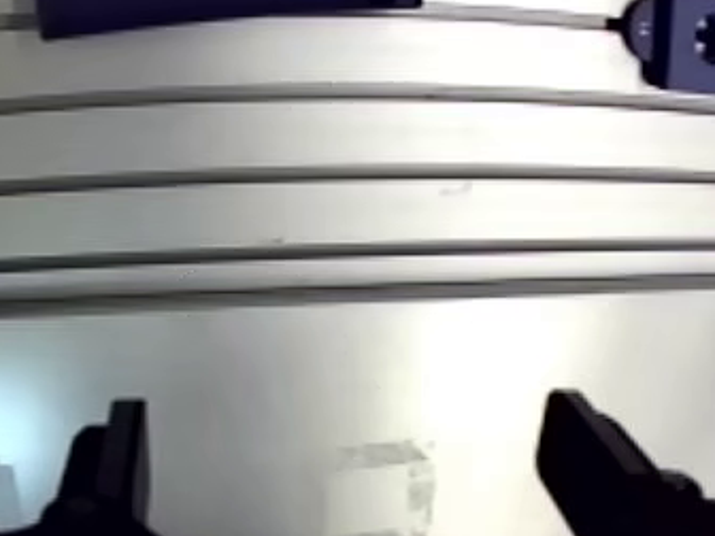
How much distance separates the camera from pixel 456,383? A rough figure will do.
Pixel 456,383 sits about 22 inches away.
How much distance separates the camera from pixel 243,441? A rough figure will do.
Pixel 243,441 sits about 21 inches away.
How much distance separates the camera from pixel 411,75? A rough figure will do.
Pixel 411,75 sits about 19 inches away.
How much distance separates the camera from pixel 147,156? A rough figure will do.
Pixel 147,156 sits about 18 inches away.
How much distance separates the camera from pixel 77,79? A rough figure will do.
Pixel 77,79 sits about 17 inches away.
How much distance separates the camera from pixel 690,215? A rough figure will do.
Pixel 690,215 sits about 22 inches away.
